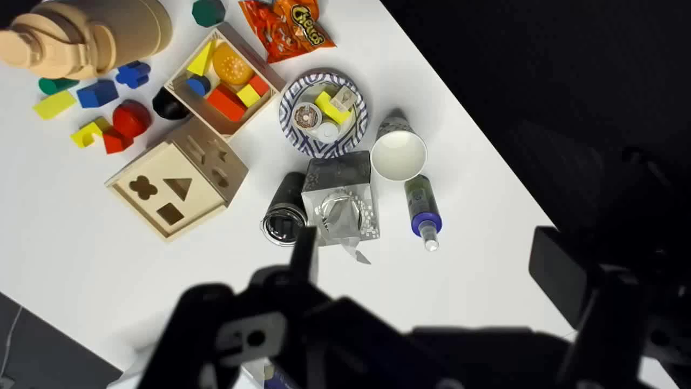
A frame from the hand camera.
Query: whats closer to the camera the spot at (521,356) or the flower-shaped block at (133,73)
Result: The spot at (521,356)
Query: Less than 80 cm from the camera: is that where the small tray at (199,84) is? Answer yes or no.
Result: Yes
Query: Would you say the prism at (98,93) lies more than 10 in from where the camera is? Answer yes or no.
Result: Yes
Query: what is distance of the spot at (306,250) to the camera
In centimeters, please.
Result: About 13.4 cm
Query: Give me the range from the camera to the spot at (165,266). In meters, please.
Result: About 0.889 m
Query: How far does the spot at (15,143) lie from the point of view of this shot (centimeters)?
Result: About 74.8 cm
